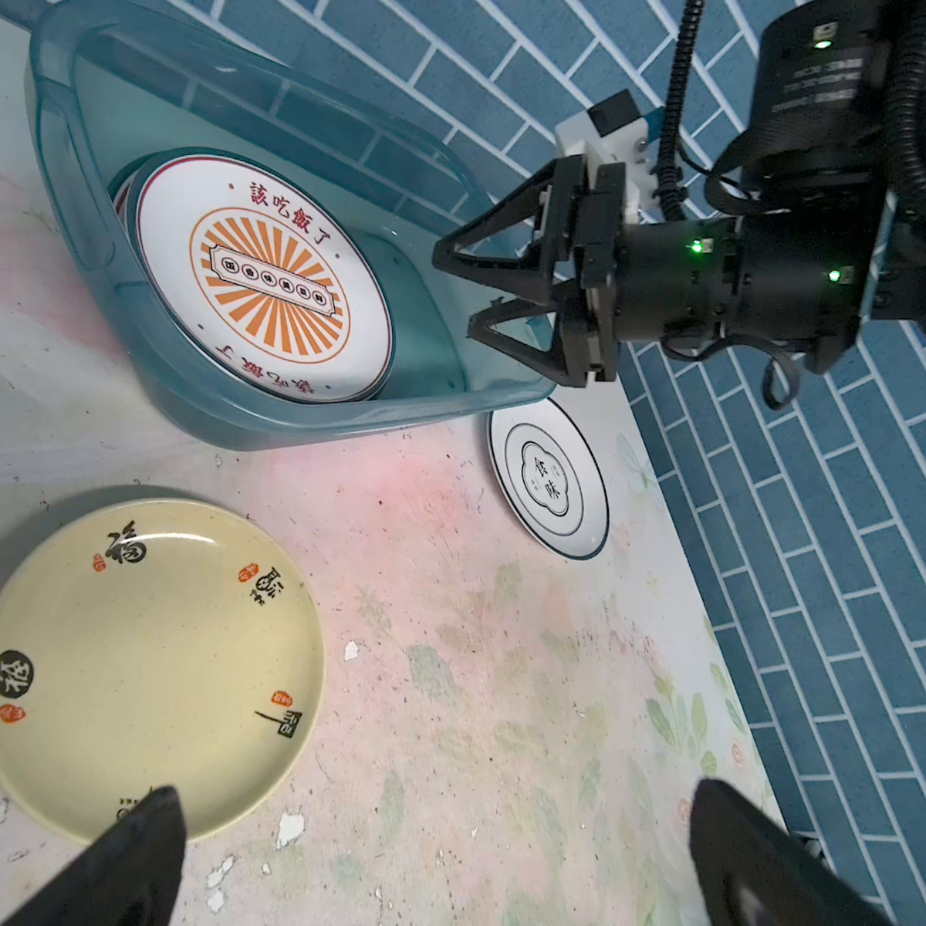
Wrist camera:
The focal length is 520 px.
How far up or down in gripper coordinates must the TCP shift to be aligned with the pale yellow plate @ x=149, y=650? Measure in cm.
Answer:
down: 9 centimetres
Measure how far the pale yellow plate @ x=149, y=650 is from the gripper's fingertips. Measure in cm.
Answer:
21 centimetres
